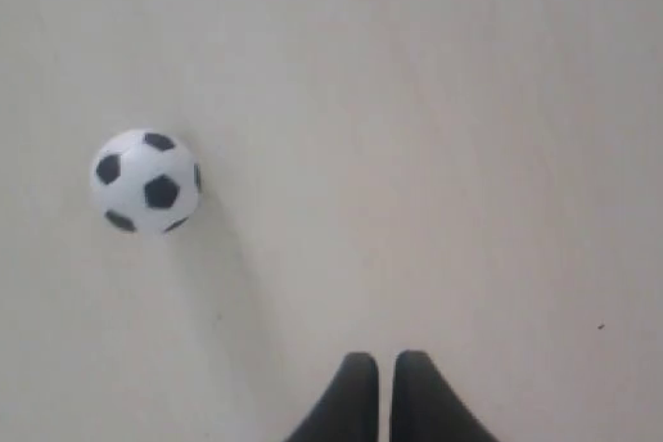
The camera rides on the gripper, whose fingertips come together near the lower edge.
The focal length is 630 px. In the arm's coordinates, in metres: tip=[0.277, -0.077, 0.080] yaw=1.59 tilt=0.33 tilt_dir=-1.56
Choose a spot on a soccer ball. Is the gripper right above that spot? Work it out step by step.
Soccer ball: pixel (144, 181)
Going straight down, the gripper lands at: (487, 261)
Offset right in the image ≈ -0.105 m
Offset up in the image ≈ 0.025 m
Image right, in the arm's axes = (cos(yaw), sin(yaw)) = (cos(1.59), sin(1.59)) = (-0.019, 1.000)
Image up, in the arm's axes = (-sin(yaw), cos(yaw)) = (-1.000, -0.019)
Move = offset right × image right + offset up × image up = -0.105 × (-0.019, 1.000) + 0.025 × (-1.000, -0.019) = (-0.023, -0.105) m
New position = tip + move = (0.277, -0.077) + (-0.023, -0.105) = (0.254, -0.182) m
Length of the move = √((-0.023)² + (-0.105)²) = 0.107 m
Lined up (within 0.02 m)? 0.107 ≥ 0.02, so no
